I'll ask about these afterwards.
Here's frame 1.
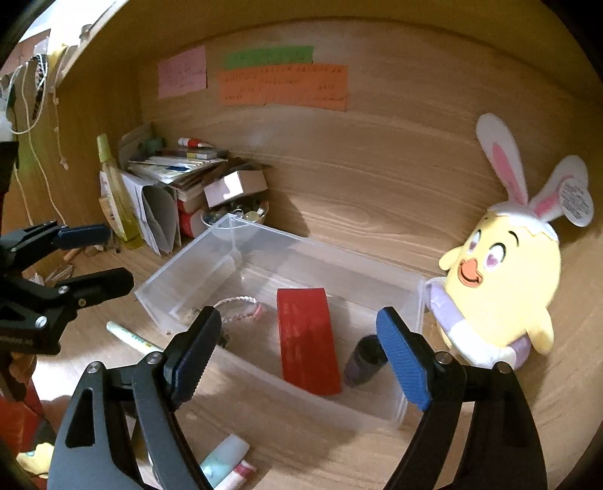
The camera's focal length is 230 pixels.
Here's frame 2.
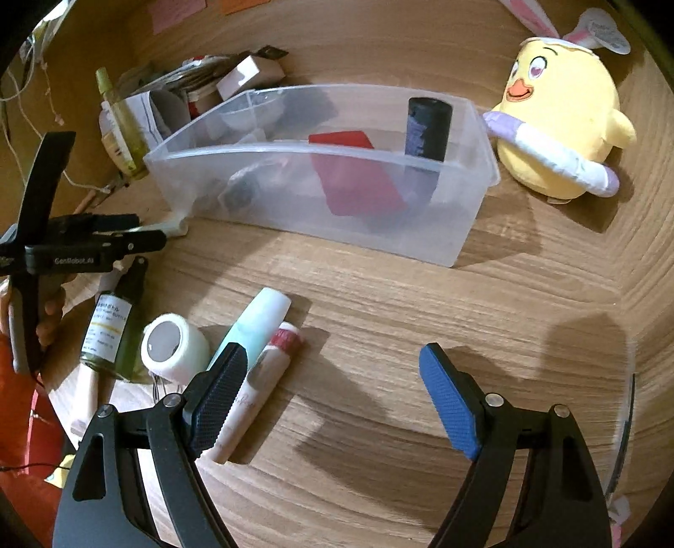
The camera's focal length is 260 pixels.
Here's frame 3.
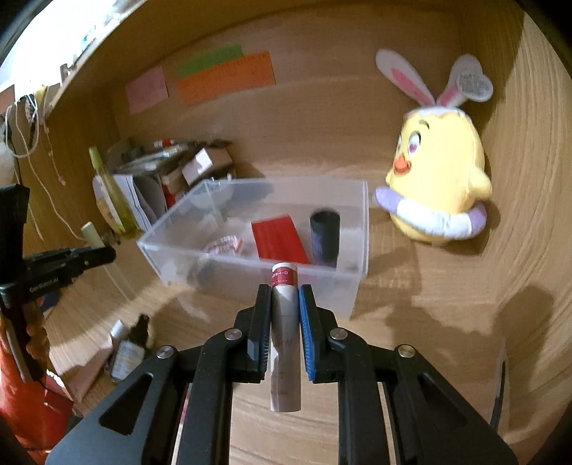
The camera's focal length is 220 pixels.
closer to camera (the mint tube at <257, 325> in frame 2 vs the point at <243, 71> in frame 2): the mint tube at <257, 325> in frame 2
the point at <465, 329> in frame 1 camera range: 165 millimeters
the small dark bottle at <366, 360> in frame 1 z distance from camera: 139 millimeters
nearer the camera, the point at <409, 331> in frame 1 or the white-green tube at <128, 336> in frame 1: the point at <409, 331> in frame 1
